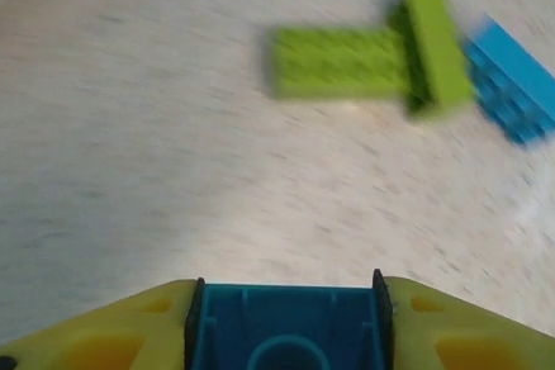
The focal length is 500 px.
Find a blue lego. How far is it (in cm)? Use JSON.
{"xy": [518, 95], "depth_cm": 23.9}
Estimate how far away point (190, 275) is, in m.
0.212
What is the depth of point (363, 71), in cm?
23.8
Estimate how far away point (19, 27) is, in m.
0.232
